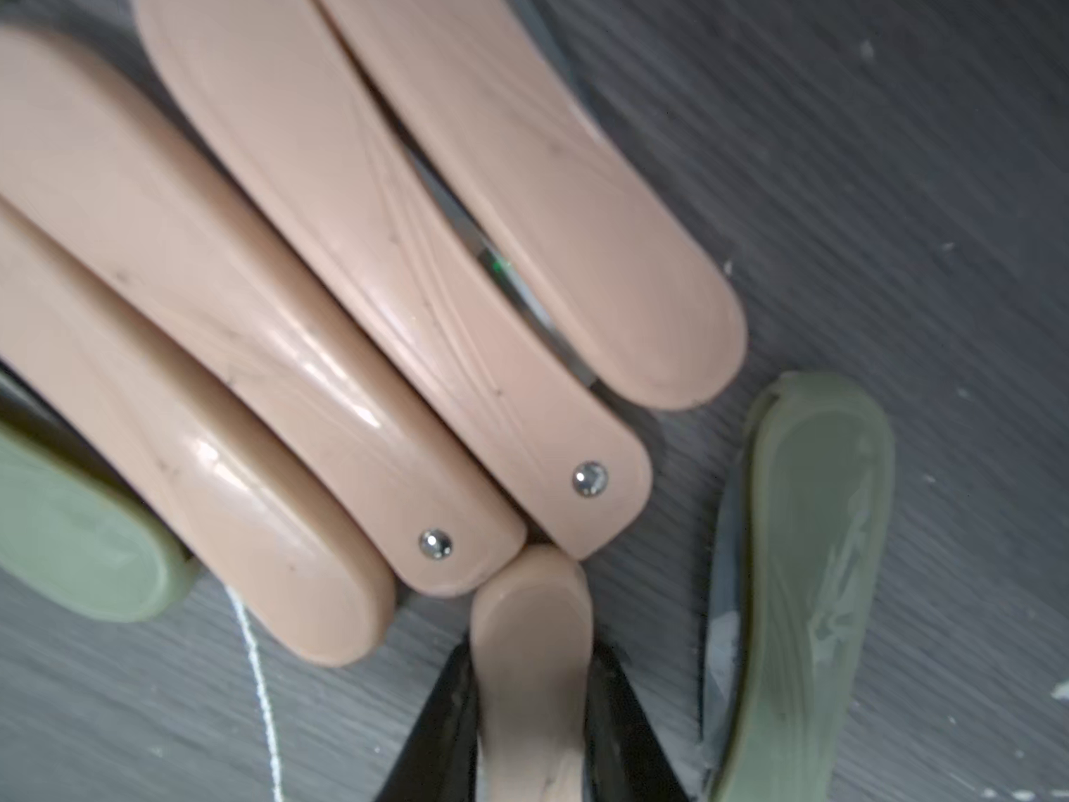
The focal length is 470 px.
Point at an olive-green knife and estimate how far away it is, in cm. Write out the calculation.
Pixel: (806, 592)
Opposite edges: (711, 581), (868, 614)
Apparent size = sqrt((868 - 711)**2 + (614 - 581)**2) = 160 px
Physical size ~ 3.0 cm
Depth = focal length * physical size / apparent size = 470 * 3.0 / 160 = 8.8 cm
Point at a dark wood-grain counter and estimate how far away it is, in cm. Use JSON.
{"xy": [1025, 262], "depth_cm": 7.6}
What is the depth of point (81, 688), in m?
0.096
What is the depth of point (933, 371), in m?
0.080
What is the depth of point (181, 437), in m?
0.072
